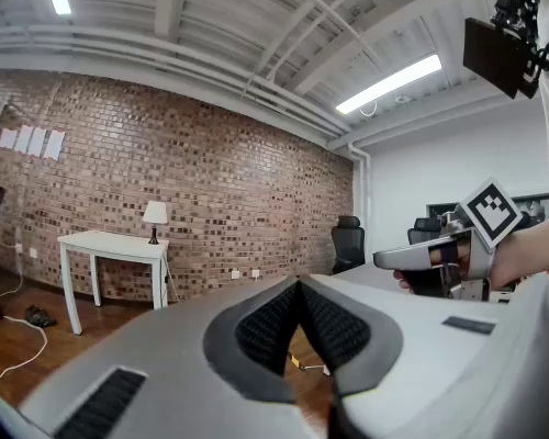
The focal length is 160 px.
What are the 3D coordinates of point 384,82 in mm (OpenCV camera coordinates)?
(992, -1217, 991)

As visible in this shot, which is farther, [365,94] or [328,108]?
[328,108]

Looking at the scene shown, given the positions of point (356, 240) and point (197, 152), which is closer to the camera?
point (197, 152)

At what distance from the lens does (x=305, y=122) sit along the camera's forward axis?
81.28 inches

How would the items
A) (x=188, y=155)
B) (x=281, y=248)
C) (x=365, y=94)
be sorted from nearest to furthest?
(x=365, y=94)
(x=188, y=155)
(x=281, y=248)

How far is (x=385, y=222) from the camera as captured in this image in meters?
2.368

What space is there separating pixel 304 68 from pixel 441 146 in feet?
7.266

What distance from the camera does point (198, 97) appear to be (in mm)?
1548

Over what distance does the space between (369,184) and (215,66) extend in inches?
110.17

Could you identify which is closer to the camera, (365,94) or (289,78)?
(365,94)

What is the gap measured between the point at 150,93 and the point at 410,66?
8.453ft

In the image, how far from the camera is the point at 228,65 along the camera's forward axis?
1216mm

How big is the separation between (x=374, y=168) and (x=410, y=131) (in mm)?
975

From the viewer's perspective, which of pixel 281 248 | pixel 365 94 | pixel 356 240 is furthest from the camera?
pixel 281 248

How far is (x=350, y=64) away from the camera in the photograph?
4.213ft

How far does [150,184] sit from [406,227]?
3322 millimetres

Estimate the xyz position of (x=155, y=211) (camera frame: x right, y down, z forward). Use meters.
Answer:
(-0.989, -0.040, 1.240)

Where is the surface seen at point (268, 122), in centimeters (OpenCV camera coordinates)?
(-10.3, -131.6, 201.4)

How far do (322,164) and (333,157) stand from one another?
0.337 metres

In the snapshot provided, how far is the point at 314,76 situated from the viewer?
134.7 centimetres

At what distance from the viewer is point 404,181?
2.085 metres

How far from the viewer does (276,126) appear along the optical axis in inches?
81.99

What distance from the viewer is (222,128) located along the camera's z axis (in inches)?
68.66
